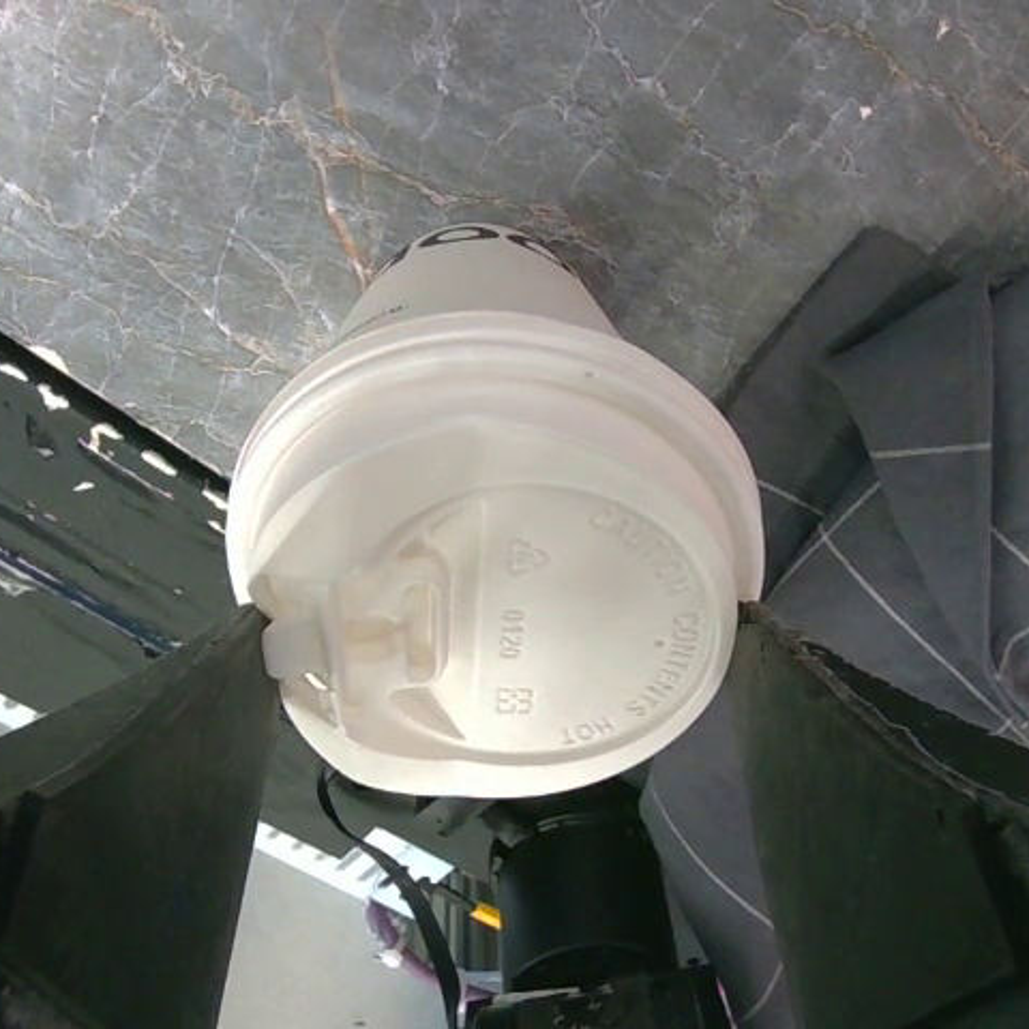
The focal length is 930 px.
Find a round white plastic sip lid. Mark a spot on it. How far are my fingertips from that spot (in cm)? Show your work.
Where the fingertips would meet: pixel (502, 622), depth ≈ 15.0 cm
Round white plastic sip lid: pixel (494, 519), depth ≈ 13.1 cm
Forward = object depth − fingertip depth = 13.1 − 15.0 = -1.9 cm
Right of the fingertips ≈ -0.1 cm
Down from the fingertips ≈ -1.6 cm
Distance = √(forward² + right² + down²) = √((-1.9)² + (-0.1)² + (-1.6)²) = 2.5 cm
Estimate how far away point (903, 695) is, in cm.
10.3
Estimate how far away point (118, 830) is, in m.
0.087
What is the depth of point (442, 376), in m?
0.127
